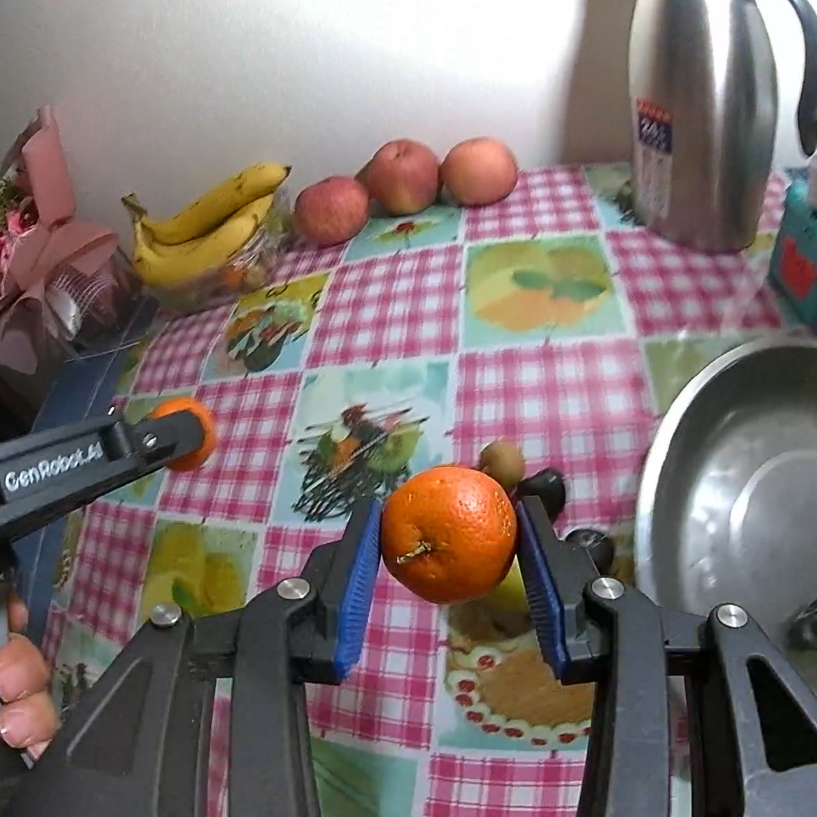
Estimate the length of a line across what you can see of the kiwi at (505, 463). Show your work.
True size ≈ 2.6 cm
Edges: (486, 447), (522, 478)
Size in the image = √((522 − 486)² + (478 − 447)²) = 48 px
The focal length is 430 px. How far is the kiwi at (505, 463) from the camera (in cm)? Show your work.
Distance = focal length × true size ÷ size in the image = 430 × 2.6 ÷ 48 = 23.3 cm
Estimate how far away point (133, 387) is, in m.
0.40
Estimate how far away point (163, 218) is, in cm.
47.3
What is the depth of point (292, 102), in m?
0.36
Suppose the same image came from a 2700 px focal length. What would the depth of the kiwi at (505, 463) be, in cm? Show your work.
Distance = focal length × true size ÷ size in the image = 2700 × 2.6 ÷ 48 = 146.2 cm
